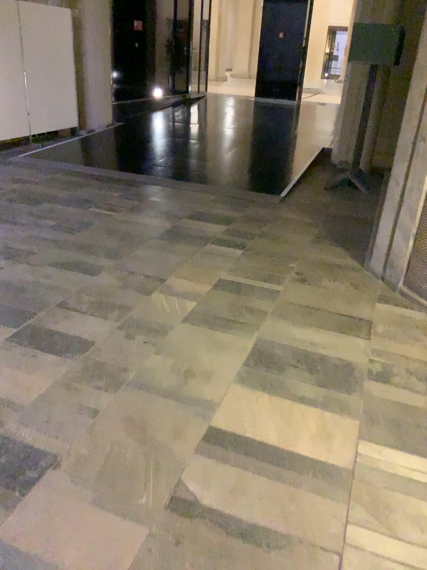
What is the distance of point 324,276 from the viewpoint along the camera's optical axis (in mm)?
3496

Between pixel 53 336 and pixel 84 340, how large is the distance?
0.57 feet

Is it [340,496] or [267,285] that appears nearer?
[340,496]

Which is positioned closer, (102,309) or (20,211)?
(102,309)

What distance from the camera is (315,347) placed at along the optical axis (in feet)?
8.57

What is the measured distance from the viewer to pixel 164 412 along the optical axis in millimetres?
2064

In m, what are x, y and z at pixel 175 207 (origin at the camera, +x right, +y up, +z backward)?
(-0.38, 0.73, -4.83)

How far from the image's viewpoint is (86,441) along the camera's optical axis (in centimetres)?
188

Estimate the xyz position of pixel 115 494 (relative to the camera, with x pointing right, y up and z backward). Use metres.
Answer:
(-0.34, -0.76, -1.66)

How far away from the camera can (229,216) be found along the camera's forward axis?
463cm

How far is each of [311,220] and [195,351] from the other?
8.25 ft

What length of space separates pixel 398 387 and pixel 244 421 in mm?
828

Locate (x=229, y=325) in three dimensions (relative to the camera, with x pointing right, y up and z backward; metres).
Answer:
(0.10, -0.27, -2.77)

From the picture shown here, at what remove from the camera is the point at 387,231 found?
333cm

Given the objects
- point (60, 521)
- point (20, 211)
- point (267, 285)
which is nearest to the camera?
point (60, 521)

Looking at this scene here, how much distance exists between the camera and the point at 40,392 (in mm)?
2137

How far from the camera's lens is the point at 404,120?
9.79 ft

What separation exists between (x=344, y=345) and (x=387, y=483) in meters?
0.96

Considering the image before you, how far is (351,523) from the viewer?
5.30 feet

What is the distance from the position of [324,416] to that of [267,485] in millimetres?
487

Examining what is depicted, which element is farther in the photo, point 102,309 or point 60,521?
point 102,309

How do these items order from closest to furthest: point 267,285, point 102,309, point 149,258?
1. point 102,309
2. point 267,285
3. point 149,258

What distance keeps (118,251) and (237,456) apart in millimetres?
2168
